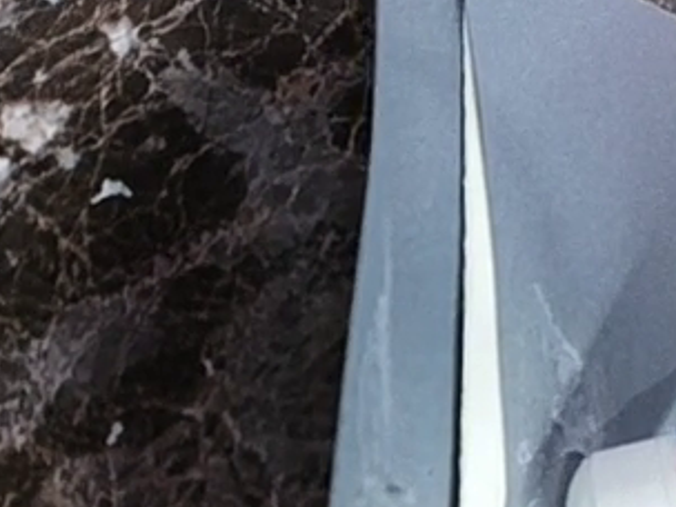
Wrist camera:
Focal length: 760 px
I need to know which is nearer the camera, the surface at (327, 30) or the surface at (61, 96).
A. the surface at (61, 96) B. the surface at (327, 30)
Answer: A.
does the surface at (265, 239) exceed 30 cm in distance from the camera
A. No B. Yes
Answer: A.
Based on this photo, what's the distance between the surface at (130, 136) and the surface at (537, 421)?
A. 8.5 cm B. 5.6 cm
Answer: A.
